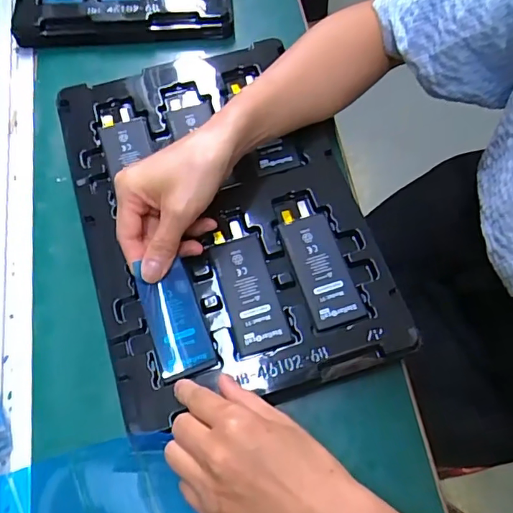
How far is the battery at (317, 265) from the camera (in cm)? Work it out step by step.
Edge pixels: (300, 218), (343, 323)
Actual size: about 9.5 cm
Size in the image = sqrt((343 - 300)^2 + (323 - 218)^2) = 113 px
Focal length: about 490 px
Distance from the camera = focal length * actual size / size in the image = 490 * 9.5 / 113 = 41.2 cm
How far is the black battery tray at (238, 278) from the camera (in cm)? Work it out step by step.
Edge pixels: (196, 58), (270, 402)
Actual size: about 31.0 cm
Size in the image = sqrt((270 - 196)^2 + (402 - 58)^2) = 352 px
Distance from the camera = focal length * actual size / size in the image = 490 * 31.0 / 352 = 43.2 cm
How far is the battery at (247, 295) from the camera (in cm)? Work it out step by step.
Edge pixels: (232, 240), (267, 350)
Actual size: about 9.5 cm
Size in the image = sqrt((267 - 232)^2 + (350 - 240)^2) = 115 px
Distance from the camera = focal length * actual size / size in the image = 490 * 9.5 / 115 = 40.5 cm
